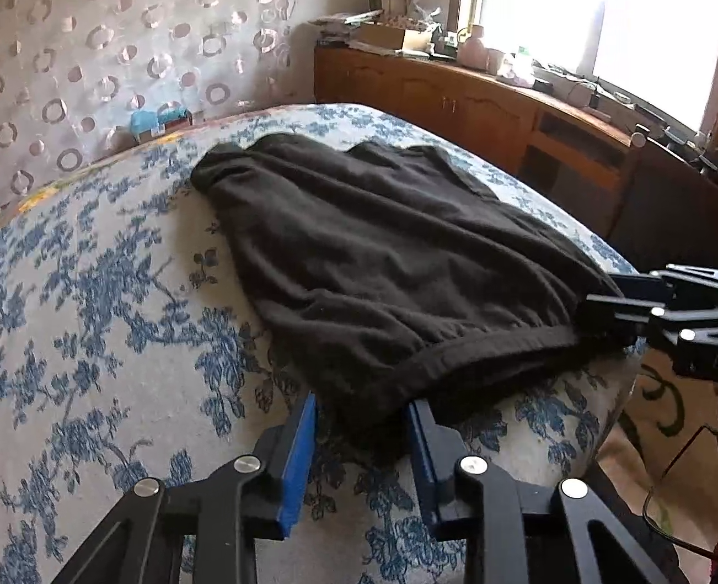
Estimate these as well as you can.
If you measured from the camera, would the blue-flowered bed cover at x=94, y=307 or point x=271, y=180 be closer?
The blue-flowered bed cover at x=94, y=307

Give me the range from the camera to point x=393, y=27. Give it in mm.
About 1427 mm

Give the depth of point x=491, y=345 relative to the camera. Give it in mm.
About 139 mm

